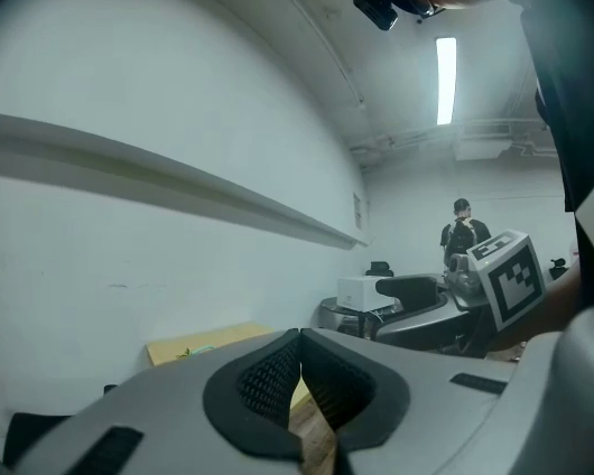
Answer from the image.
<question>Camera-wise, the spot at pixel (x=179, y=198) or the spot at pixel (x=250, y=207), which is closer?</question>
<answer>the spot at pixel (x=179, y=198)</answer>
<question>Camera-wise, the spot at pixel (x=270, y=208) or the spot at pixel (x=161, y=278), which is closer?</question>
<answer>the spot at pixel (x=161, y=278)</answer>
<question>Camera-wise, the spot at pixel (x=176, y=326) or the spot at pixel (x=396, y=196), which is closer?</question>
<answer>the spot at pixel (x=176, y=326)</answer>
<question>What's the range from the camera to the spot at pixel (x=265, y=338), in cm?</question>
<answer>9 centimeters</answer>
<question>Quick check: how far is the spot at pixel (x=161, y=278) from the spot at pixel (x=176, y=326), in cm?</question>
<answer>23 centimeters</answer>
